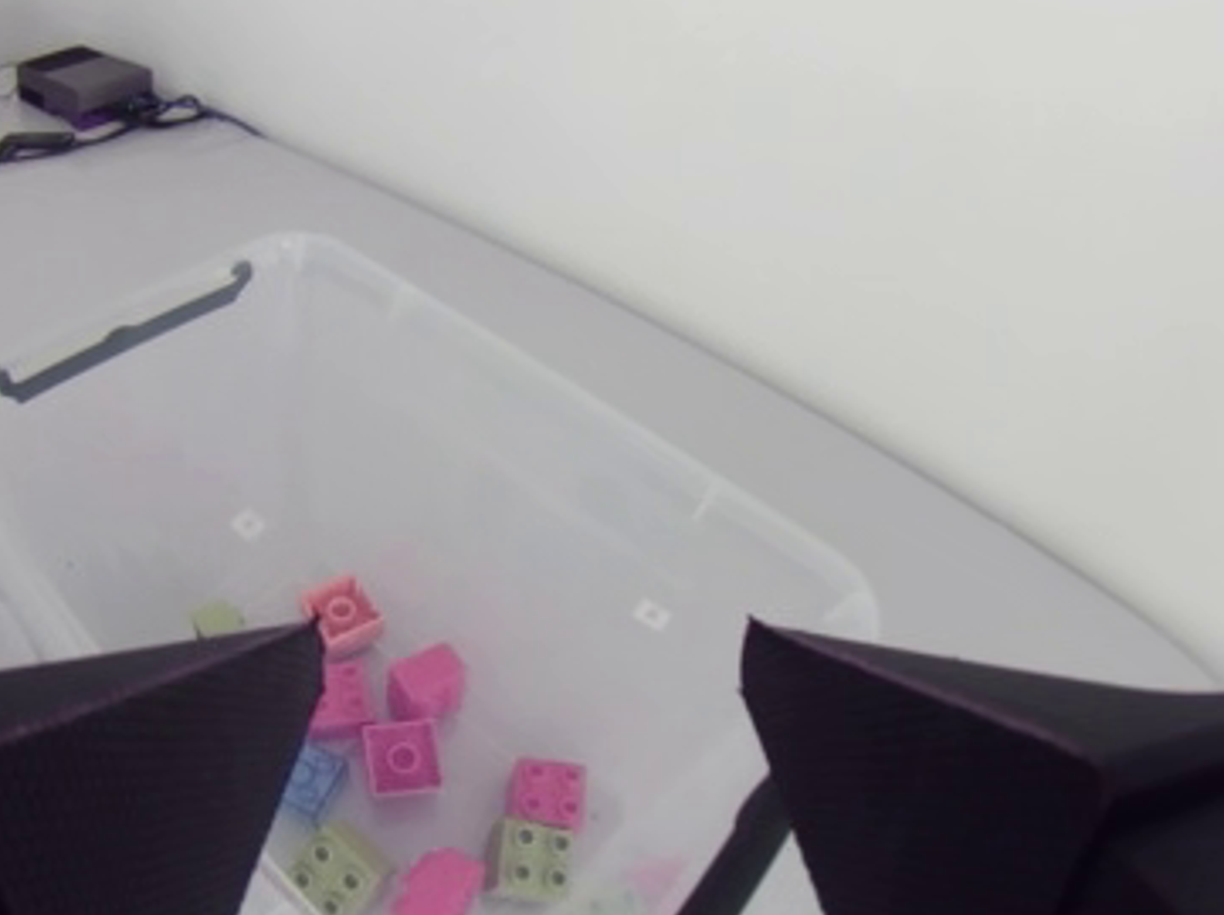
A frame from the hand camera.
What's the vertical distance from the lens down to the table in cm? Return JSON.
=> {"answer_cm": 33.7}
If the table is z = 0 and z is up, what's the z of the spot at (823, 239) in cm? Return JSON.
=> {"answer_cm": 13.0}
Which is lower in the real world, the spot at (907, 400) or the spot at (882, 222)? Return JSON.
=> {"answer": "spot at (907, 400)"}
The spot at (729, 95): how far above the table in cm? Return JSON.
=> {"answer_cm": 20.5}
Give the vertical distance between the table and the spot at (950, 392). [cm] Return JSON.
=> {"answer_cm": 6.9}
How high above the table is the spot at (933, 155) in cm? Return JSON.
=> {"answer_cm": 22.7}
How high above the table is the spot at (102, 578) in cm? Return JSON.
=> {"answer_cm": 0.0}
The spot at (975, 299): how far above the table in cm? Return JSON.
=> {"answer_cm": 14.6}
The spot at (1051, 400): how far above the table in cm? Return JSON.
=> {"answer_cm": 10.8}
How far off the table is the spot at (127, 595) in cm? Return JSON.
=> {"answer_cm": 0.0}
